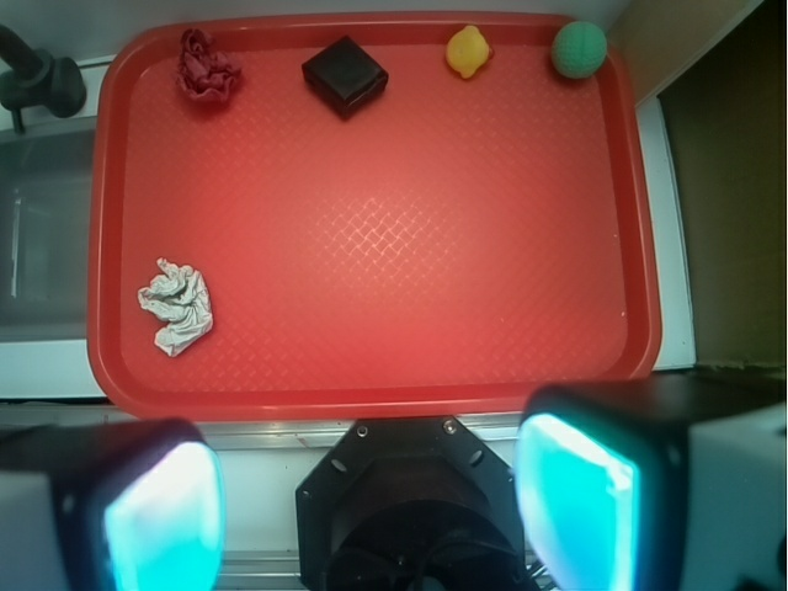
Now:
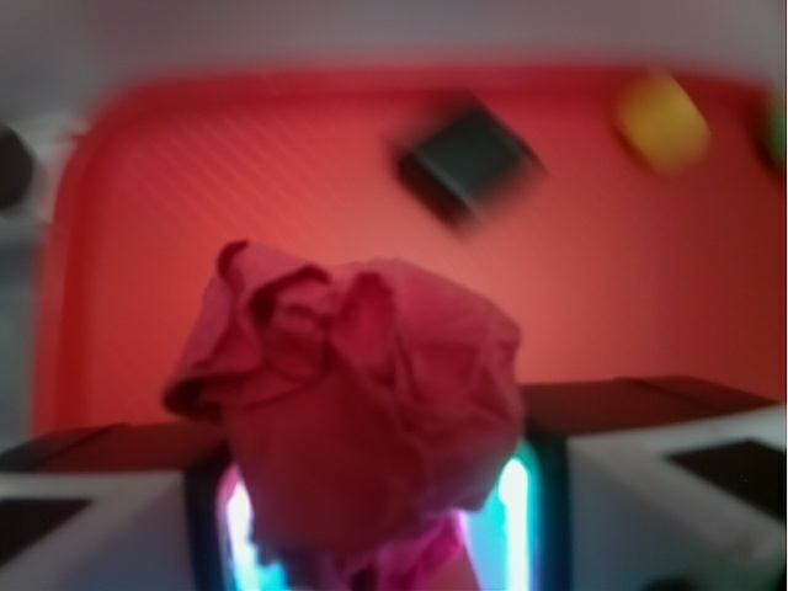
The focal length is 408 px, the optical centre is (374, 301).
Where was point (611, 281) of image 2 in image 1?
[436, 149]
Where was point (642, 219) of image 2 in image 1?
[458, 113]
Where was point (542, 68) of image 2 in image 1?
[397, 22]
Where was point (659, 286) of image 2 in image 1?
[467, 153]
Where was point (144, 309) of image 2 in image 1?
[154, 167]
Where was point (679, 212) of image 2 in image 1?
[482, 108]
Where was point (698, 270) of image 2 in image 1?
[493, 143]
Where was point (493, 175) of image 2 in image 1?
[358, 82]
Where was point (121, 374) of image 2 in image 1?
[139, 205]
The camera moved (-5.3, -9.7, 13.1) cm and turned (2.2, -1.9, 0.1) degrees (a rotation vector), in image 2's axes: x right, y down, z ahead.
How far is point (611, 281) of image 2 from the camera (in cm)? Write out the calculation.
In image 1: (436, 149)
Lens distortion: small
Corrected for the turn = (436, 149) rotated by (-2.2, 1.9, -0.1) degrees = (449, 166)
Disparity in x = 449 - 611 = -162 px
Pixels from centre = 449 - 374 = 75 px
Depth = (focal length × move right - pixels from centre × move ahead) / disparity = (408 × (-5.3) - 75 × 13.1) / (-162) = (-2162.4 - 982.5) / (-162) = -3144.9 / (-162) = 19.4 cm
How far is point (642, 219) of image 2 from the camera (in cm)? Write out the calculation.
In image 1: (458, 113)
Lens distortion: too large to triangulate
Depth ≈ 19.1 cm
